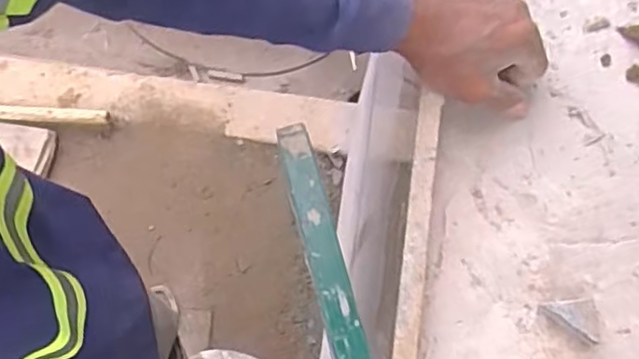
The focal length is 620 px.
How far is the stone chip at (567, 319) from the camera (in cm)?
47.2
